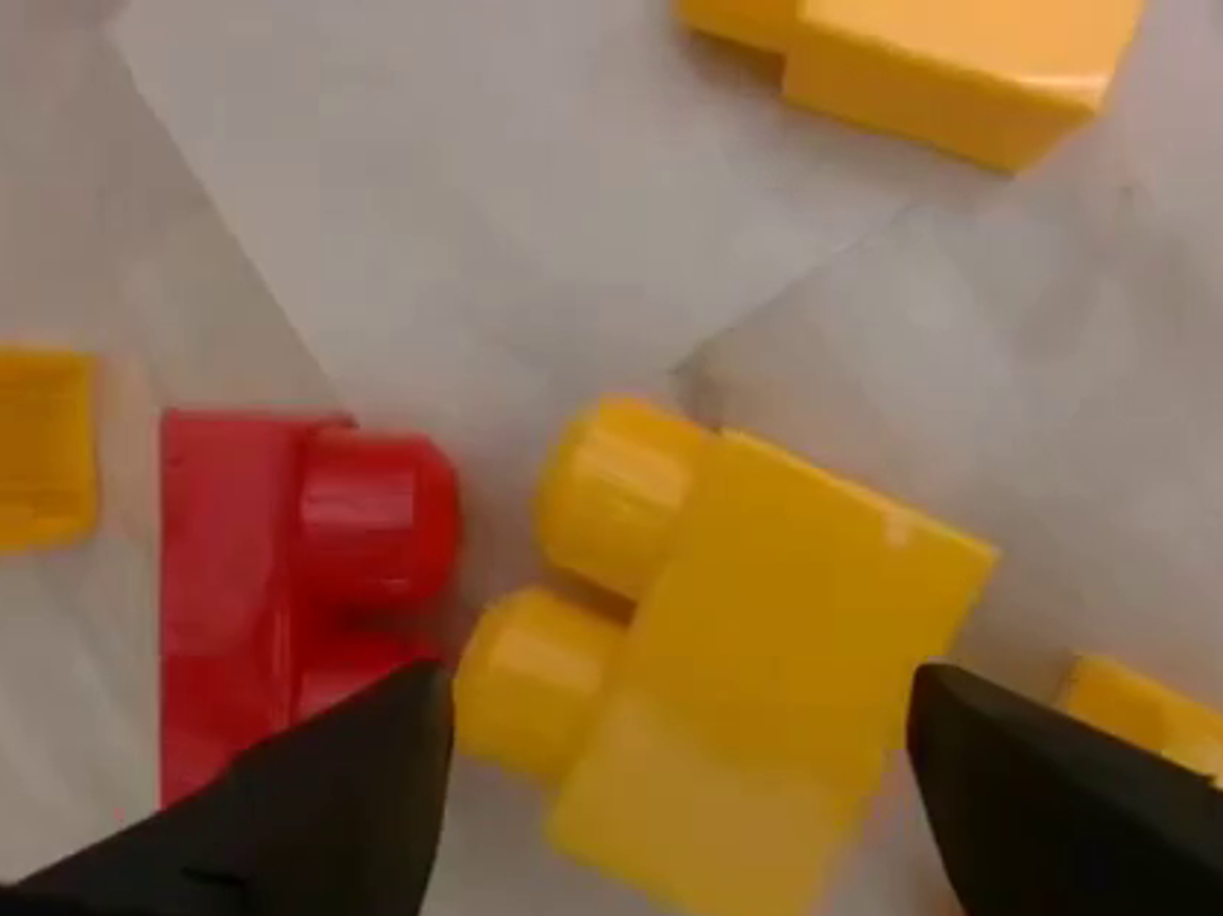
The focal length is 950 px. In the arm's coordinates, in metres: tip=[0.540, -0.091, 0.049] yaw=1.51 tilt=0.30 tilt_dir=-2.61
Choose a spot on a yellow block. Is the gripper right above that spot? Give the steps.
Yellow block: pixel (747, 689)
Spot straight below the gripper: (704, 659)
Gap right in the picture ≈ 0.005 m
Gap up in the picture ≈ -0.004 m
Picture right, in the arm's axes = (cos(yaw), sin(yaw)) = (cos(1.51), sin(1.51)) = (0.061, 0.998)
Picture up, in the arm's axes = (-sin(yaw), cos(yaw)) = (-0.998, 0.061)
Move = gap right × picture right + gap up × picture up = 0.005 × (0.061, 0.998) + (-0.004) × (-0.998, 0.061) = (0.004, 0.005) m
Goal = tip + move = (0.540, -0.091) + (0.004, 0.005) = (0.544, -0.086) m
Distance to move = √(0.004² + 0.005²) = 0.006 m
Lined up (within 0.02 m)? 0.006 < 0.02, so yes
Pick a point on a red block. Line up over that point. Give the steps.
Red block: pixel (294, 572)
Spot straight below the gripper: (704, 659)
Gap right in the picture ≈ -0.059 m
Gap up in the picture ≈ 0.009 m
Picture right, in the arm's axes = (cos(yaw), sin(yaw)) = (cos(1.51), sin(1.51)) = (0.061, 0.998)
Picture up, in the arm's axes = (-sin(yaw), cos(yaw)) = (-0.998, 0.061)
Move = gap right × picture right + gap up × picture up = -0.059 × (0.061, 0.998) + 0.009 × (-0.998, 0.061) = (-0.013, -0.058) m
Goal = tip + move = (0.540, -0.091) + (-0.013, -0.058) = (0.527, -0.149) m
Distance to move = √((-0.013)² + (-0.058)²) = 0.059 m
Lined up before the move (within 0.02 m)? 0.059 ≥ 0.02, so no
